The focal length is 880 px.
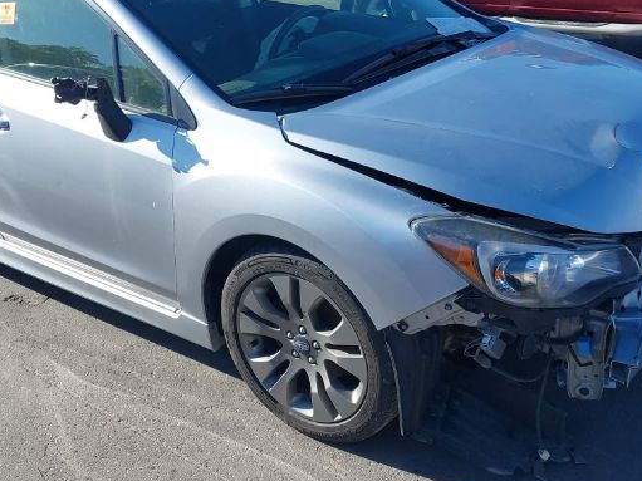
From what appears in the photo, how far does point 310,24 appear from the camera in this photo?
12.6 ft

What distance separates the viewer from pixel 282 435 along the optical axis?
3.37 m

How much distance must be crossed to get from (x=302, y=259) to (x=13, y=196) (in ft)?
5.46

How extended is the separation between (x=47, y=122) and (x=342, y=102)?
126 cm

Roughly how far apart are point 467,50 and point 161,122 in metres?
1.39

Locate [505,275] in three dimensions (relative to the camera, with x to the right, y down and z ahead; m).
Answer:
(0.55, 0.11, 2.68)

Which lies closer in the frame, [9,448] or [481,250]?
[481,250]

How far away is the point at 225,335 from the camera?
340cm

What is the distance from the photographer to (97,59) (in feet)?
11.5

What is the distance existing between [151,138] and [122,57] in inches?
14.7

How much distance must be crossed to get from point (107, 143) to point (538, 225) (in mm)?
1664

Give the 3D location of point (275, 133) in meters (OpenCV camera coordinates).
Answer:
(-0.16, -0.37, 3.04)

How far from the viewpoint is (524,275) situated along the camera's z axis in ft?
8.77

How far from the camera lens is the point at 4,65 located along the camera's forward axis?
152 inches

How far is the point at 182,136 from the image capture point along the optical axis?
3.22 m

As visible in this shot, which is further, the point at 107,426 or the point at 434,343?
the point at 107,426

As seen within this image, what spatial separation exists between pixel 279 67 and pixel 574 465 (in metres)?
1.85

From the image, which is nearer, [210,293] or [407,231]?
[407,231]

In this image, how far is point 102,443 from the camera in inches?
133

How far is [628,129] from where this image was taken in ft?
10.3

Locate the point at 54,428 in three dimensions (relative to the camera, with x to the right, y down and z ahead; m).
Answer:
(-1.06, 0.75, 3.48)
